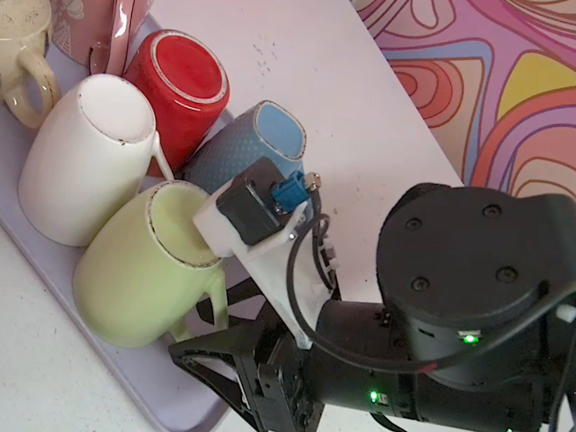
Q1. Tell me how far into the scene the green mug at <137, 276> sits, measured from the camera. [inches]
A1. I'd say 10 inches.

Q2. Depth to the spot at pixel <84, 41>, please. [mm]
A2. Estimated at 396 millimetres.

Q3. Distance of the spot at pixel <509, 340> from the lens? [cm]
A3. Looks like 19 centimetres.

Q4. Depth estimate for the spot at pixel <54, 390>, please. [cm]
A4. Maybe 28 centimetres.

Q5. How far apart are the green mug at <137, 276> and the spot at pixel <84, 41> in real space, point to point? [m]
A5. That's roughly 0.24 metres.

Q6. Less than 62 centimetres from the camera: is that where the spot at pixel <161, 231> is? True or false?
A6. True

